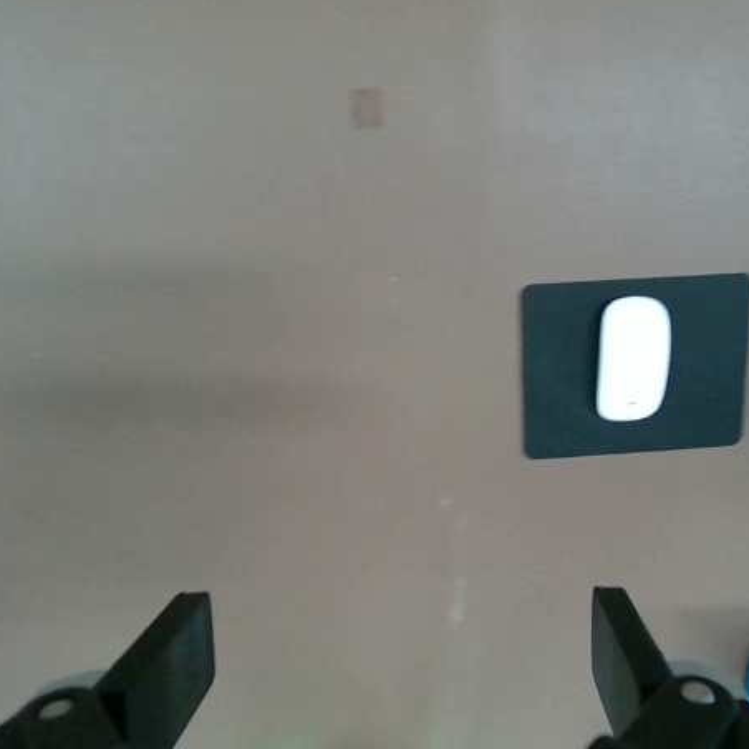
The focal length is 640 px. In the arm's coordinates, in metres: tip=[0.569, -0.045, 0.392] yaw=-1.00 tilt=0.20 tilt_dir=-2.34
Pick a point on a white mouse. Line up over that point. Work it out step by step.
White mouse: at (633, 327)
Where the gripper would land: (411, 303)
Error right in the image ≈ 0.190 m
Error up in the image ≈ -0.026 m
Image right, in the arm's axes = (cos(yaw), sin(yaw)) = (cos(-1.00), sin(-1.00)) = (0.540, -0.841)
Image up, in the arm's axes = (-sin(yaw), cos(yaw)) = (0.841, 0.540)
Move = error right × image right + error up × image up = 0.190 × (0.540, -0.841) + (-0.026) × (0.841, 0.540) = (0.081, -0.174) m
New position = tip + move = (0.569, -0.045) + (0.081, -0.174) = (0.650, -0.219) m
Distance to move = √(0.081² + (-0.174)²) = 0.192 m
Lined up already (within 0.02 m)? 0.192 ≥ 0.02, so no
